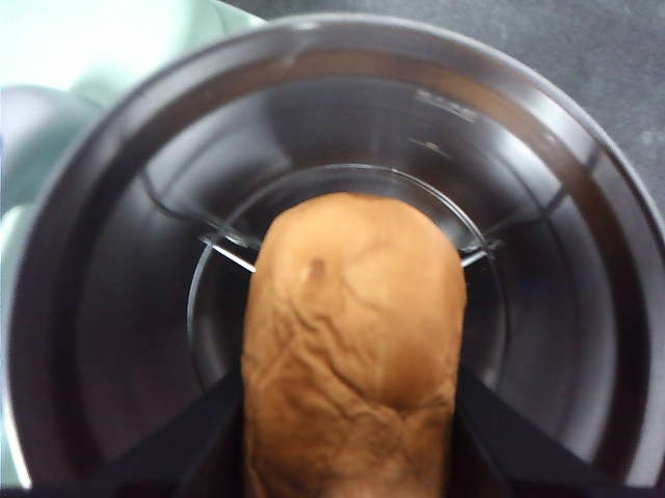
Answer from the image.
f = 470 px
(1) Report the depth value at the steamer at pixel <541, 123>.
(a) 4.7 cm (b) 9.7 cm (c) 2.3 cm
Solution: b
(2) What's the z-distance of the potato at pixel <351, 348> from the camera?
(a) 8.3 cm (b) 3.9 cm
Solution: a
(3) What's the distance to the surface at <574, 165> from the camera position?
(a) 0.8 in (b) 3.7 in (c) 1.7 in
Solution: b
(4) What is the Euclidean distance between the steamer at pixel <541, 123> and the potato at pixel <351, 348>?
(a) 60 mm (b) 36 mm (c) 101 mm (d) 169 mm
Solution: a
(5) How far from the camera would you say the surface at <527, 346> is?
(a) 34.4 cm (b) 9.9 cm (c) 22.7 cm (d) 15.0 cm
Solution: d
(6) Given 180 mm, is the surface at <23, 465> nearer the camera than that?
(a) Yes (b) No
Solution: a
